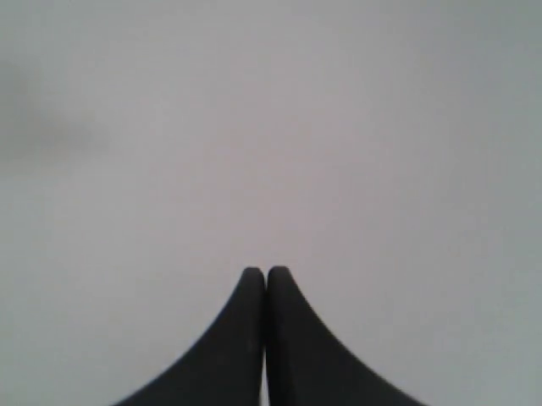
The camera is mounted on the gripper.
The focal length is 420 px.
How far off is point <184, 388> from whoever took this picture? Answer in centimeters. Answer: 6.3
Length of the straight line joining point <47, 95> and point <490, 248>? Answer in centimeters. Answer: 48.8
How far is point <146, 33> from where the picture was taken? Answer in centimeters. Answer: 42.9
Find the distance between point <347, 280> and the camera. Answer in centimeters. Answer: 44.0
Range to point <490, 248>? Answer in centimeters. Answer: 45.1
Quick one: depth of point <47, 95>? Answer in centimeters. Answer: 42.4
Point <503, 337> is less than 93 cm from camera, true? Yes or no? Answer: Yes
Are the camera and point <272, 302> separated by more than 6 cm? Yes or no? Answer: Yes
